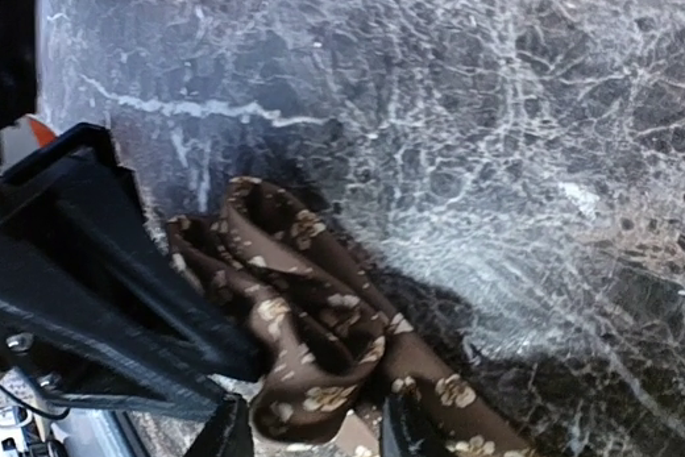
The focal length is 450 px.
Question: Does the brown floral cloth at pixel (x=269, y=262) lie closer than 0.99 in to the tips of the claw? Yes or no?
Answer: No.

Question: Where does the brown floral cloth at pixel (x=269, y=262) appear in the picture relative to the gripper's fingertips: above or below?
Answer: Above.

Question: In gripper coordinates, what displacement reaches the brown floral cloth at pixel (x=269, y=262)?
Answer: Left 0.5 in / up 0.8 in / forward 1.3 in.

